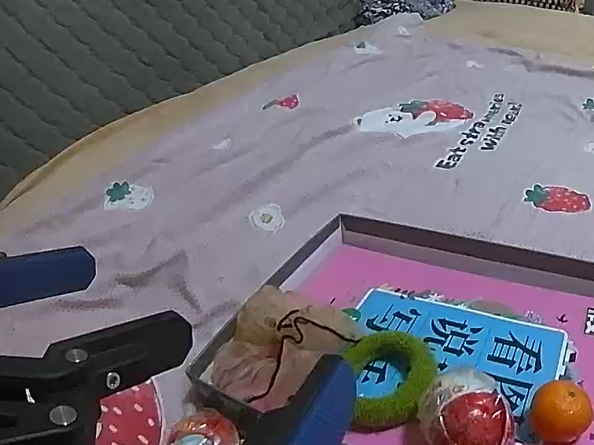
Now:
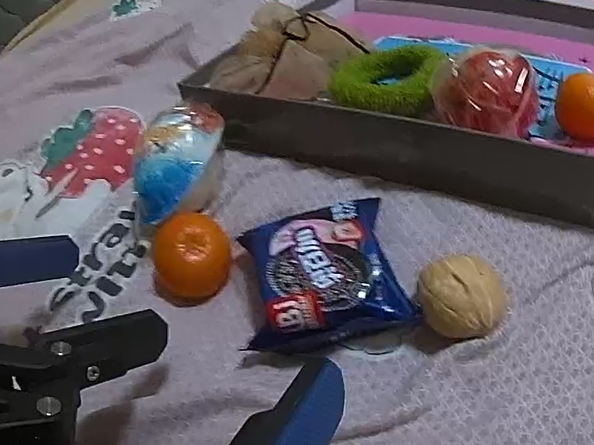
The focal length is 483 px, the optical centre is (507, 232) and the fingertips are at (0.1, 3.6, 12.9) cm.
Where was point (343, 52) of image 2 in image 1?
[335, 345]
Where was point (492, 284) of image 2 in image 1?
out of view
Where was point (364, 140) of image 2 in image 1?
out of view
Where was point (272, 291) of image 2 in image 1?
out of view
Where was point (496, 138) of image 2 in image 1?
out of view
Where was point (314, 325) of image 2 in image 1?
out of view
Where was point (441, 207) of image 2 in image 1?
out of view
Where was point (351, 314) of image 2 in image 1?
out of view
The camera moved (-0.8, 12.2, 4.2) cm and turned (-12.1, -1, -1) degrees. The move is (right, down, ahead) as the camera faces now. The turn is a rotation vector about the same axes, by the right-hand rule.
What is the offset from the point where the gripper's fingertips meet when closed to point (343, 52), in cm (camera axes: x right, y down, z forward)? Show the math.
Same point in image 1: (335, 345)
Lens distortion: too large to triangulate
Depth ≈ 27.3 cm
Right of the camera ≈ -10.2 cm
Down from the camera ≈ -11.2 cm
Offset = (right, down, depth) - fingertips = (-10.2, -11.2, 27.3) - (0.1, 3.6, 12.9) = (-10.3, -14.8, 14.4) cm
Between the fingers? no
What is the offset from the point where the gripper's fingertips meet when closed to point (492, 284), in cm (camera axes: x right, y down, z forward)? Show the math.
Same point in image 1: out of view, so can't triangulate
Depth ≈ 17.7 cm
Right of the camera = (x - centre x) * depth / focal length = (492 - 507) * 17.7 / 483 = -0.5 cm
Down from the camera = (y - centre y) * depth / focal length = (284 - 232) * 17.7 / 483 = 1.9 cm
Offset = (right, down, depth) - fingertips = (-0.5, 1.9, 17.7) - (0.1, 3.6, 12.9) = (-0.6, -1.7, 4.8) cm
Between the fingers? no
